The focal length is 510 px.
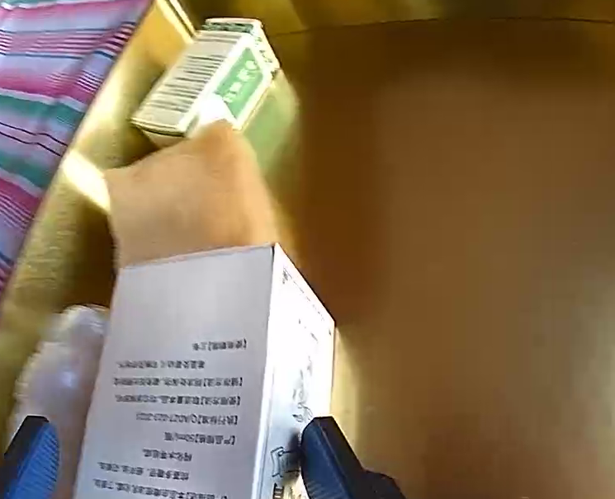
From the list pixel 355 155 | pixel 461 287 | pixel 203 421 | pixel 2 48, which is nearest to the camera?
pixel 203 421

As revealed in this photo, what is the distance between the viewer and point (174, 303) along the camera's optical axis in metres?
0.12

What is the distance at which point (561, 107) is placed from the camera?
0.19m

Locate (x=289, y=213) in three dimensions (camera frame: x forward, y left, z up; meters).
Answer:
(0.201, 0.007, 0.014)

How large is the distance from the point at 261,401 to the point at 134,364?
3.6 cm

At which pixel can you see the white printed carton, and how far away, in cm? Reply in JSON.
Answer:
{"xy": [196, 448], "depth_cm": 10.2}

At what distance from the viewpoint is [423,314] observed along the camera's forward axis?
0.546 feet

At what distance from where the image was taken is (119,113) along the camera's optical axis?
21.0 cm

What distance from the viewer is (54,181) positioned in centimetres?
17.8

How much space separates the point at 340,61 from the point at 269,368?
17.5 centimetres

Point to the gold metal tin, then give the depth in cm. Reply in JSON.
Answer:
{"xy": [560, 292], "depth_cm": 15.6}

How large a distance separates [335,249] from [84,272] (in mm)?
101

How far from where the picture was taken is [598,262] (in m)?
0.16

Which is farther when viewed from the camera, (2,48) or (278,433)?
(2,48)

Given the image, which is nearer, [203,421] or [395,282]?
[203,421]

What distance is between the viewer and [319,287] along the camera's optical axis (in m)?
0.18

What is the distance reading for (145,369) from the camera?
0.12m

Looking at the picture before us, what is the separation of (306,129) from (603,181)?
0.13 m

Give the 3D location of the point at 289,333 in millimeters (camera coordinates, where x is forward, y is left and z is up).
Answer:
(123, 4, -20)
